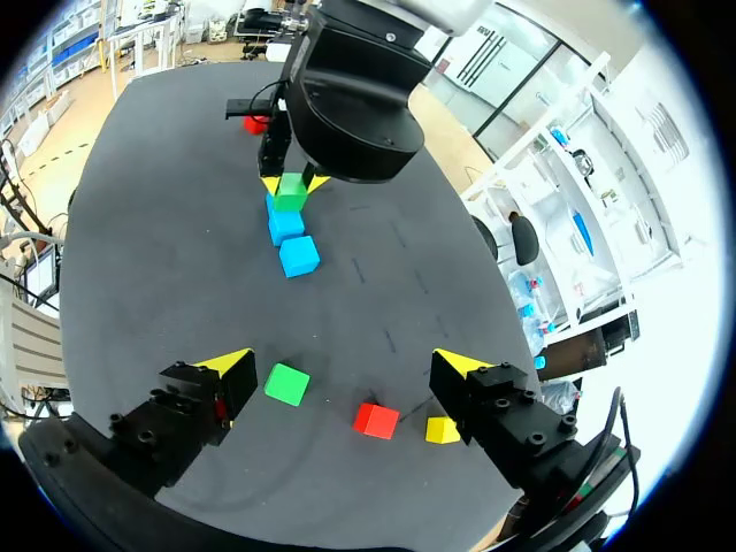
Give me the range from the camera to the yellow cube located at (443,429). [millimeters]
212 mm

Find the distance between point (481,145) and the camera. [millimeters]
2728 mm

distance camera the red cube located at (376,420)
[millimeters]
192 mm

